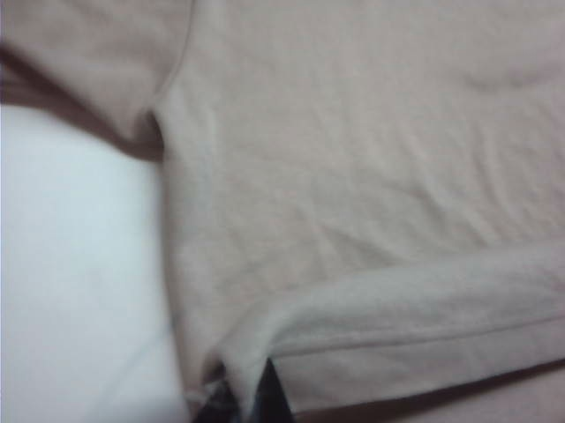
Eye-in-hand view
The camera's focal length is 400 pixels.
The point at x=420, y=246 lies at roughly 8.6 inches from the camera.
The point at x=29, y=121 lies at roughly 6.4 inches from the camera.
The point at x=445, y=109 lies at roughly 10.2 inches from the camera.
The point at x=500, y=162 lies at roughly 10.4 inches from the camera.
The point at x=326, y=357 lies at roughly 7.3 inches from the camera.
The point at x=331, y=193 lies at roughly 8.1 inches from the camera.
